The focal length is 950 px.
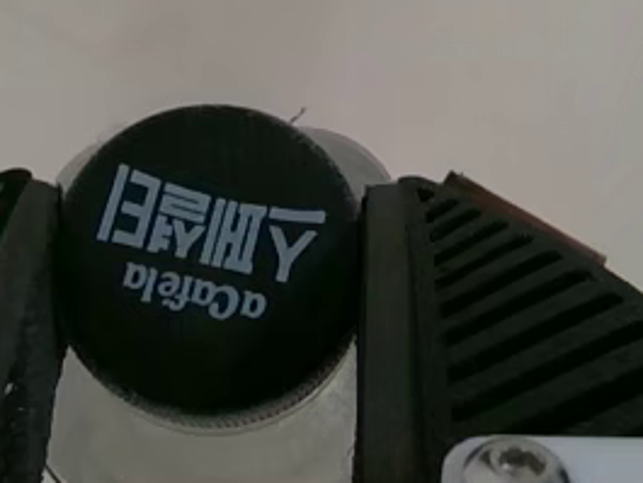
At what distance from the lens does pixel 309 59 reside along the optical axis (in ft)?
1.102

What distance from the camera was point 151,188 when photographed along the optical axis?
11.4 centimetres

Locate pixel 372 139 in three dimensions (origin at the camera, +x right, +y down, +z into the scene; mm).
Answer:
(18, -36, 329)

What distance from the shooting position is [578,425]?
0.281 feet

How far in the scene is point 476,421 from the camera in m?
0.085

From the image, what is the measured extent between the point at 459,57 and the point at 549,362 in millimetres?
264

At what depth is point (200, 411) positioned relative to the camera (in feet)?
0.372

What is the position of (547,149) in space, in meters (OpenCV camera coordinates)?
(0.079, -0.033, 0.333)

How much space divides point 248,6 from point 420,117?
0.075m

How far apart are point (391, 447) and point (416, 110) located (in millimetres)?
260

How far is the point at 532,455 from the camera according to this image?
0.072m

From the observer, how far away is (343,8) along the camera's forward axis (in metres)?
0.342

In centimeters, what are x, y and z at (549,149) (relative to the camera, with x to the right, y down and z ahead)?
(7.9, -3.3, 33.3)

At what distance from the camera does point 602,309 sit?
0.100 meters

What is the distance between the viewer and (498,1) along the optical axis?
0.348 metres

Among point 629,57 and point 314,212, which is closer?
point 314,212

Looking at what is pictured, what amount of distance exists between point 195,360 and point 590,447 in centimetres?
5.2

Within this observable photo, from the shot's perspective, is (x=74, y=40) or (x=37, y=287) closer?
(x=37, y=287)

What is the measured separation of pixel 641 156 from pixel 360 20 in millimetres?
110

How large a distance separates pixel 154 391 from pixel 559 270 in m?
0.048
